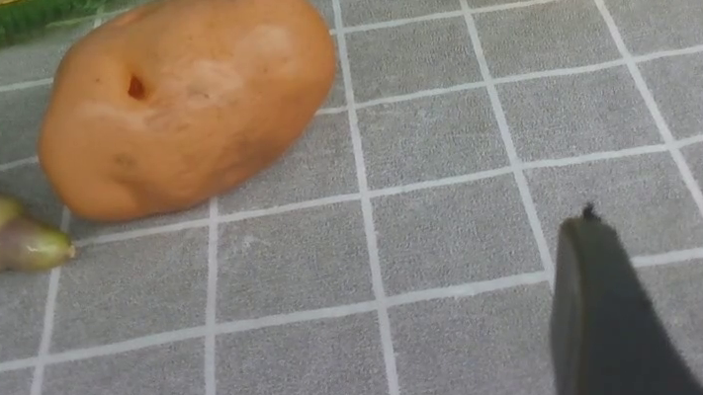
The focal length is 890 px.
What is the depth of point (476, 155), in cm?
28.3
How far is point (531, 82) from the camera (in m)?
0.30
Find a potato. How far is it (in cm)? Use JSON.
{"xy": [194, 82], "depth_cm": 24.8}
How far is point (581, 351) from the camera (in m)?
0.08
